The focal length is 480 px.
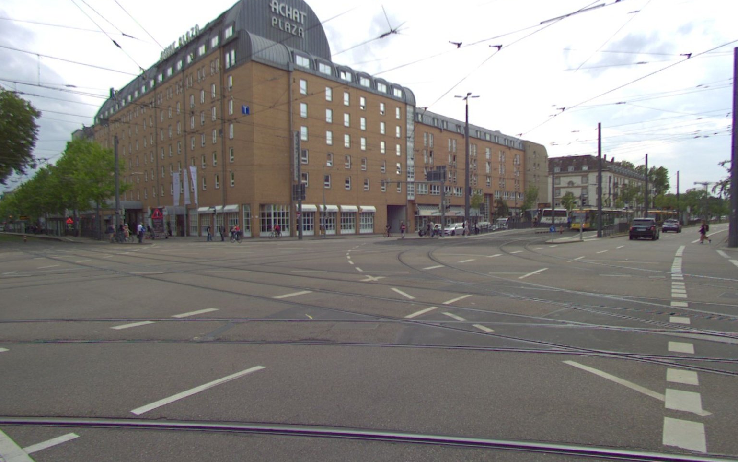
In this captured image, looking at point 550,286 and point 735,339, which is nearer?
point 735,339

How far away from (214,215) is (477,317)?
55.8 m

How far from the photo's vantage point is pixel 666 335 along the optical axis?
261 inches

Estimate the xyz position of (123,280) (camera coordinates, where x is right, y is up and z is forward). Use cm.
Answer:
(-789, -155, 1546)

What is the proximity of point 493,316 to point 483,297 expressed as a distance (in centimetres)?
223

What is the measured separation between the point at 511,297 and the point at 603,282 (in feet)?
13.1

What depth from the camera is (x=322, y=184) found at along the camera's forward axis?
61.3 m

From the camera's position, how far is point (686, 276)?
45.0 feet

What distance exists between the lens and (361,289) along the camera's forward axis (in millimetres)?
12320

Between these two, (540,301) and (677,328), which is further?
(540,301)

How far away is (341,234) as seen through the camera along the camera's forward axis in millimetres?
64260

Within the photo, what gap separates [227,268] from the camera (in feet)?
63.1

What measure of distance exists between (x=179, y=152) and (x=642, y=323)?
2786 inches

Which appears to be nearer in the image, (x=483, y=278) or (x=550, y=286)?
(x=550, y=286)

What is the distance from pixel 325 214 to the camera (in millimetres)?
56501

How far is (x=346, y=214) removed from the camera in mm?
64207

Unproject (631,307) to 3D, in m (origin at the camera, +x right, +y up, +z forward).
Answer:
(4.86, -1.37, 8.81)

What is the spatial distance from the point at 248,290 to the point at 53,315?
4445 mm

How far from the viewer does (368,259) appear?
2319 centimetres

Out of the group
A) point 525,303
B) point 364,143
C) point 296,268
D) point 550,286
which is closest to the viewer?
point 525,303

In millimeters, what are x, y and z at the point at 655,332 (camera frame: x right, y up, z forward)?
(4088, -1402, 6782)

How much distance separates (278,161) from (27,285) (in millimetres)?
42432

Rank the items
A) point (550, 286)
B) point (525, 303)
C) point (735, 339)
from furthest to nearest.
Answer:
1. point (550, 286)
2. point (525, 303)
3. point (735, 339)
